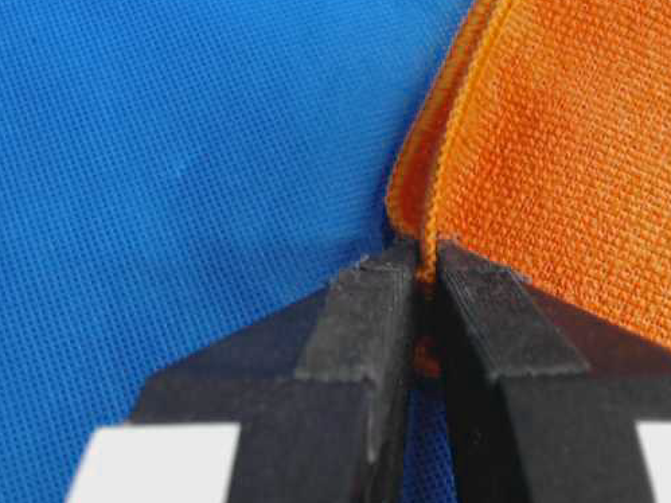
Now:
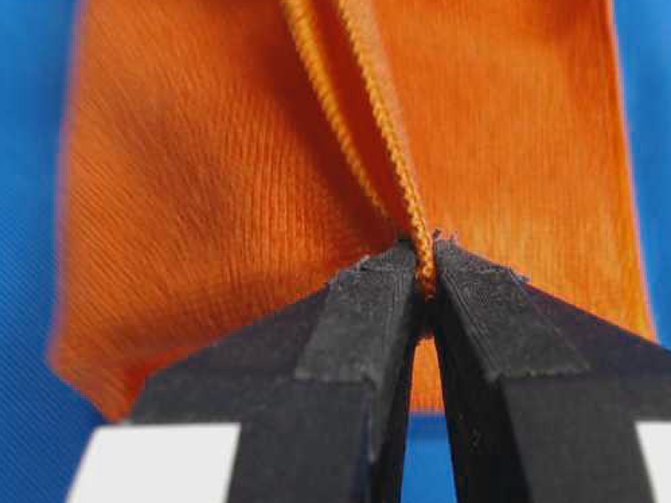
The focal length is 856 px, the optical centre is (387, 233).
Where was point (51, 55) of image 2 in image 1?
out of view
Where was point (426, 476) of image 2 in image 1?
out of view
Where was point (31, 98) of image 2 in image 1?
out of view
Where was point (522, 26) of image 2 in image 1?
out of view
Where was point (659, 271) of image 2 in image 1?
out of view
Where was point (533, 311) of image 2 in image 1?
on the gripper
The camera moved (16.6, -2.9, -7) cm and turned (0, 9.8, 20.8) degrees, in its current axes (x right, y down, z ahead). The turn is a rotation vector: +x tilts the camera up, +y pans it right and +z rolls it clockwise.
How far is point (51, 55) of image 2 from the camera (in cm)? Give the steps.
Same point in image 1: out of view, so can't triangulate
Depth ≈ 27.5 cm
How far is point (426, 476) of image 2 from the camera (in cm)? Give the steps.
Same point in image 1: out of view, so can't triangulate
Depth ≈ 23.0 cm
